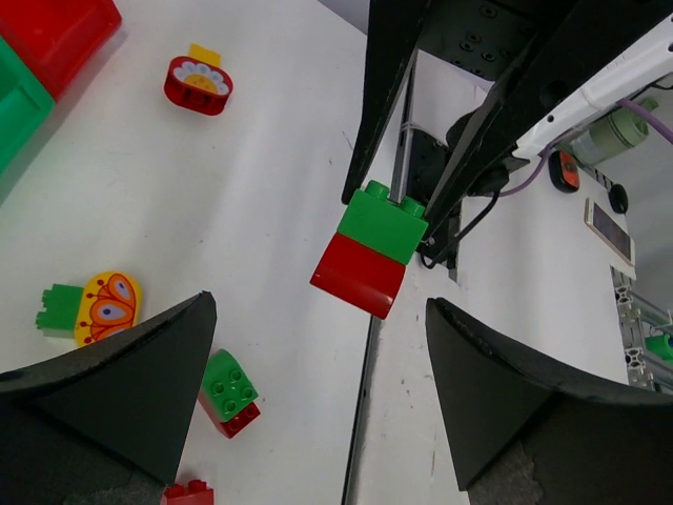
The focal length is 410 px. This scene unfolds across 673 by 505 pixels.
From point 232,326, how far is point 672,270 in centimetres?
133.6

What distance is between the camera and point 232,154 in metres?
0.436

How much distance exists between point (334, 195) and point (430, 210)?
0.326 meters

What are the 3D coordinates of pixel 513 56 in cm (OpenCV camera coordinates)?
(7.1, -7.9, 16.1)

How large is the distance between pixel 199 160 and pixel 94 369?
0.364 metres

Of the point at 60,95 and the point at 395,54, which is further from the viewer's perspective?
the point at 60,95

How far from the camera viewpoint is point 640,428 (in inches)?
1.83

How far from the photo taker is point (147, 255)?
0.355 meters

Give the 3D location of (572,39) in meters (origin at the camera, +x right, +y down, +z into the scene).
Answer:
(0.067, -0.061, 0.115)

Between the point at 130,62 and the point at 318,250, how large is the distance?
10.61 inches

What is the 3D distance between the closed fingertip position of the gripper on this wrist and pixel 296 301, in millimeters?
268

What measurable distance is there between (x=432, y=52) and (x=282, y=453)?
1.072 ft

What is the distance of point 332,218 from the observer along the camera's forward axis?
47.6cm

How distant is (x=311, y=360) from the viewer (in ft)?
1.311

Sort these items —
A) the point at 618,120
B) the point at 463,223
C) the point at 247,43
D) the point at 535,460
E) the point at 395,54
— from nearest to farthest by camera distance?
the point at 535,460 < the point at 395,54 < the point at 247,43 < the point at 463,223 < the point at 618,120

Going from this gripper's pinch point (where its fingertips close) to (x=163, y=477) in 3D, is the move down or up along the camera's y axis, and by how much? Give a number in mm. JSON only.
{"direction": "down", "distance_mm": 41}

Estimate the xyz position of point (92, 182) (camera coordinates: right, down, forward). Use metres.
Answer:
(-0.210, -0.063, 0.352)

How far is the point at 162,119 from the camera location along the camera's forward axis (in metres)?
0.408

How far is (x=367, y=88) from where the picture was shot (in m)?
0.147

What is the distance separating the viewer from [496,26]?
149 mm

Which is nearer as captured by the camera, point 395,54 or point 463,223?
point 395,54

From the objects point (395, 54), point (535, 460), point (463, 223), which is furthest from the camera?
point (463, 223)

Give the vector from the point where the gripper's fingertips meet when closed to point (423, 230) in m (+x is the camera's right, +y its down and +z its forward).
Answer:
(0.040, -0.027, 0.012)

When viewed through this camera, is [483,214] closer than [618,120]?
Yes

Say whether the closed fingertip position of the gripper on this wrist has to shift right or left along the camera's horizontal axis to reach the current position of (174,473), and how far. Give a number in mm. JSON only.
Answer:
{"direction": "left", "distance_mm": 40}

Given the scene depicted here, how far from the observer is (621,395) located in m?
0.065

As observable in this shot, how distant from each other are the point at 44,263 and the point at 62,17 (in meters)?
0.215
